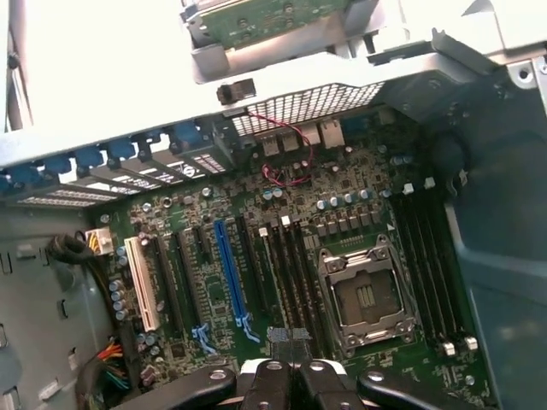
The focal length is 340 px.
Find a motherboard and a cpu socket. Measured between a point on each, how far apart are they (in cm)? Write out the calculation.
Motherboard: at (226, 260), depth ≈ 30.7 cm
Cpu socket: at (369, 305), depth ≈ 31.1 cm
Gap in the image plane ≈ 13.8 cm
Depth gap = 31.1 − 30.7 = 0.4 cm
Total distance = √(gap in the image plane² + depth gap²) = √(13.8² + 0.4²) = 13.8 cm
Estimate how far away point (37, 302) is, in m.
0.235
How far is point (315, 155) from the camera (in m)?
0.318
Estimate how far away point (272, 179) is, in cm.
31.8
